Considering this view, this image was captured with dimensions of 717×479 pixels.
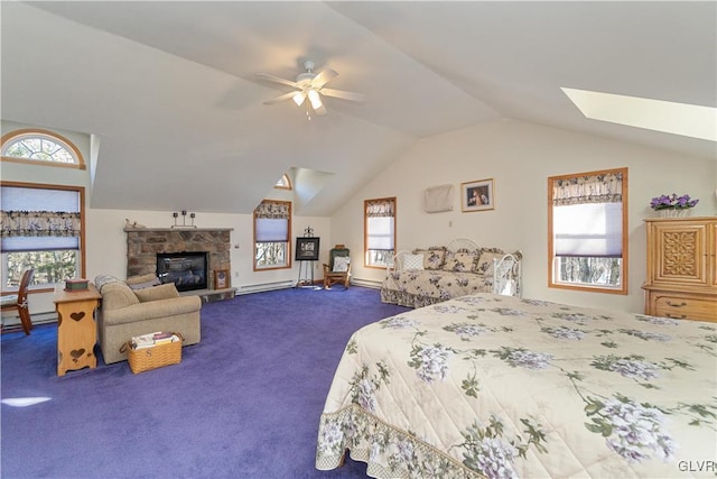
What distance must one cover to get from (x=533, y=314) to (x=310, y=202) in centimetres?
577

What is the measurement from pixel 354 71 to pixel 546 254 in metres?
3.74

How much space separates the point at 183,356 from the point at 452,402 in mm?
3088

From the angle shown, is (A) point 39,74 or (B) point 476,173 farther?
(B) point 476,173

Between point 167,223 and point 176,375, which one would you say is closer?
point 176,375

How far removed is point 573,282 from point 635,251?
2.77 ft

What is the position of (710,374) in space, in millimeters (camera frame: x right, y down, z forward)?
(1249, 476, 1135)

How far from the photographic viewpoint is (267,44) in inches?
114

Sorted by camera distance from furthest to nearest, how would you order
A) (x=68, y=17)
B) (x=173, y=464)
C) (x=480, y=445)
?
(x=68, y=17) → (x=173, y=464) → (x=480, y=445)

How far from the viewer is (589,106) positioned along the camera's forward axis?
3.39 metres

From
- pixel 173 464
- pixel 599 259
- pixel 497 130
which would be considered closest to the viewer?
pixel 173 464

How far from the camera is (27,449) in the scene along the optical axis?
1898 mm

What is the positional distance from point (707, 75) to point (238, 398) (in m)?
3.70

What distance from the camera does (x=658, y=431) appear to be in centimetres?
86

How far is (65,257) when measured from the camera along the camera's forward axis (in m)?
4.84

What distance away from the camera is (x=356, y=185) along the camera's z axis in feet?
24.0

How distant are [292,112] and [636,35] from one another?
3823mm

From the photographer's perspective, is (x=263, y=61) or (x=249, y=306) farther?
(x=249, y=306)

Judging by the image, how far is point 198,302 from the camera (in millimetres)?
3625

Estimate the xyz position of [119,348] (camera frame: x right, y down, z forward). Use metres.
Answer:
(-2.37, 1.08, 3.17)

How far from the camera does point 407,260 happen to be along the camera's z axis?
6.19 meters

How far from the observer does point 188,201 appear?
5.72 m

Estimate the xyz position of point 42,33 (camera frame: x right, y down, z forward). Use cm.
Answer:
(-265, -173, 268)
